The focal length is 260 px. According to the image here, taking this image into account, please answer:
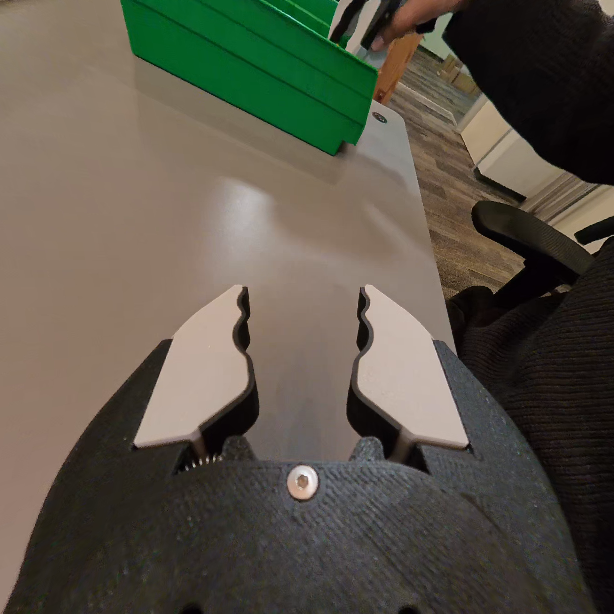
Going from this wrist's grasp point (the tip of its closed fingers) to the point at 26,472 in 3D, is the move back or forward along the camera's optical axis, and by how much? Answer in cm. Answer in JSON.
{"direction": "back", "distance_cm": 3.0}

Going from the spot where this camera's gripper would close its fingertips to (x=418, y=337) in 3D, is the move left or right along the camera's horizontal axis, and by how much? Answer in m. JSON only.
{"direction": "right", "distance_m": 0.041}

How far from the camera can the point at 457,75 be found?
442.7cm

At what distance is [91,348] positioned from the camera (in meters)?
0.146

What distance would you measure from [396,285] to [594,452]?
0.195 metres

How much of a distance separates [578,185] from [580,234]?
3.077 ft

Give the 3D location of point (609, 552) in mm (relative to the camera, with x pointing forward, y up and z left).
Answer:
(176, -167, -206)

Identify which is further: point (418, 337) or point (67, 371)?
point (67, 371)

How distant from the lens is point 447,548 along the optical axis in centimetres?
4.2

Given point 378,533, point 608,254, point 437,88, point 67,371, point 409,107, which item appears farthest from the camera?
point 437,88

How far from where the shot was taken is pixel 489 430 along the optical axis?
0.207 feet

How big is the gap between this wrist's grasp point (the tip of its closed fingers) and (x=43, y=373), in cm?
14.2

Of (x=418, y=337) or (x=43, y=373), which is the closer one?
(x=418, y=337)

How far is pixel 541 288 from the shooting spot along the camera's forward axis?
40.5 cm

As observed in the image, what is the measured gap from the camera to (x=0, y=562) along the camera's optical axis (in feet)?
0.329

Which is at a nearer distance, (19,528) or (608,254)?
(19,528)

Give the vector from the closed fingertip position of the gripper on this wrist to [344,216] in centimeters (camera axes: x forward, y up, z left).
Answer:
(15.3, 9.5, -4.5)

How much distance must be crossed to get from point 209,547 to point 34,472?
133 mm

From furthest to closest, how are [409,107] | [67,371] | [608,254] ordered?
1. [409,107]
2. [608,254]
3. [67,371]

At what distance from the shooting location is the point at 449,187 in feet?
7.545

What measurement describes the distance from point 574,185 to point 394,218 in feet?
10.352

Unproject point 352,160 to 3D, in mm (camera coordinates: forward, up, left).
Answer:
(371, 211, -66)

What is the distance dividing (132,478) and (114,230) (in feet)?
0.627

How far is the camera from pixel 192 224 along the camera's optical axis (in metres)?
0.214

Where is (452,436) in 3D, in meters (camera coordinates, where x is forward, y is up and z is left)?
(0.062, -0.031, -0.035)

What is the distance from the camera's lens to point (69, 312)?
0.150 meters

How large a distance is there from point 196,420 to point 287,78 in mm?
362
